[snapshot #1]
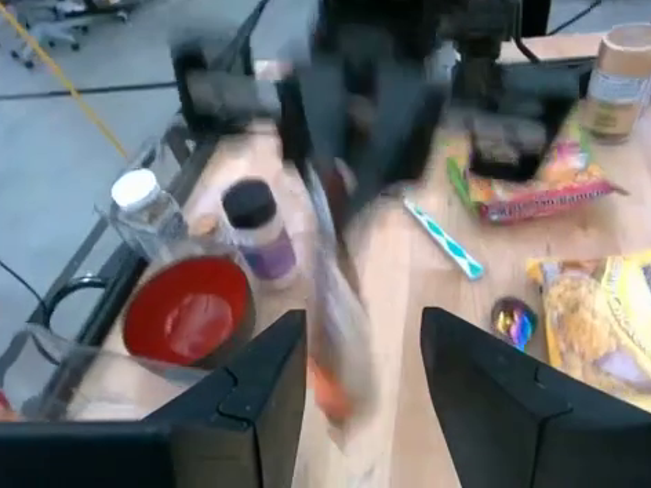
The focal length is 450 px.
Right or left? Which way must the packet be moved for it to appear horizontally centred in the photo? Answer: Left
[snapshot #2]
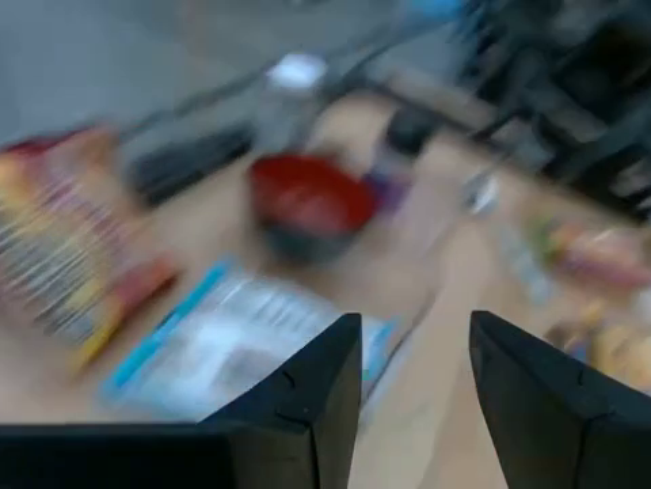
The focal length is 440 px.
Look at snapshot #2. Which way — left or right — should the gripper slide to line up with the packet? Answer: Left
